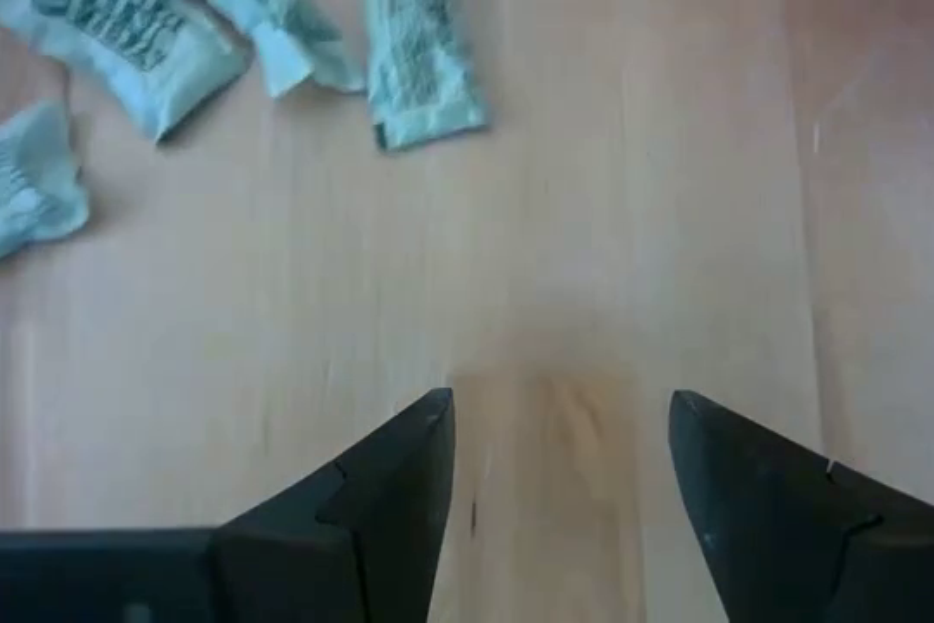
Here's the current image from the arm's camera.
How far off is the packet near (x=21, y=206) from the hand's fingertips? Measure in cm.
12.8 cm

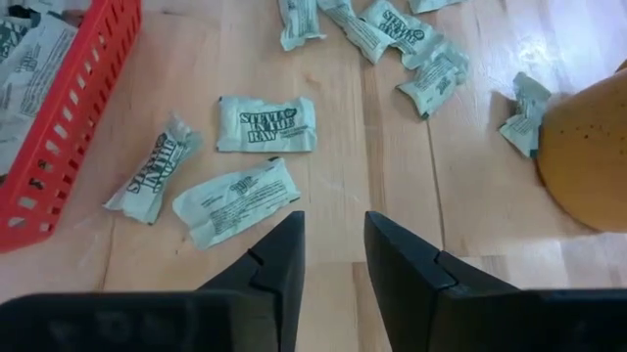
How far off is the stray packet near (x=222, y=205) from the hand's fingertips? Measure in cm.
7.0 cm

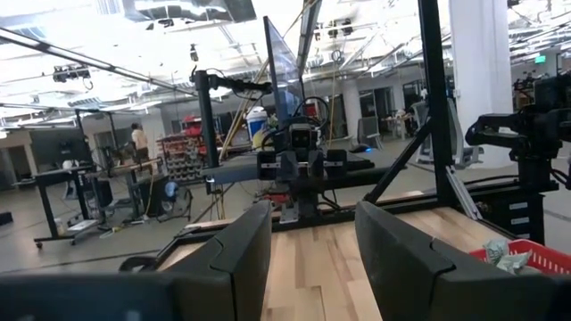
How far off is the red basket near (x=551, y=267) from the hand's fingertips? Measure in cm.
36.9 cm

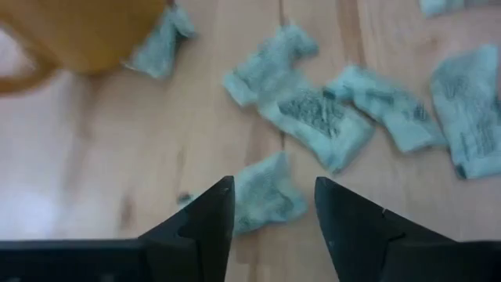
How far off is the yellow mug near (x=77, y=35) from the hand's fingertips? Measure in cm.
13.6 cm

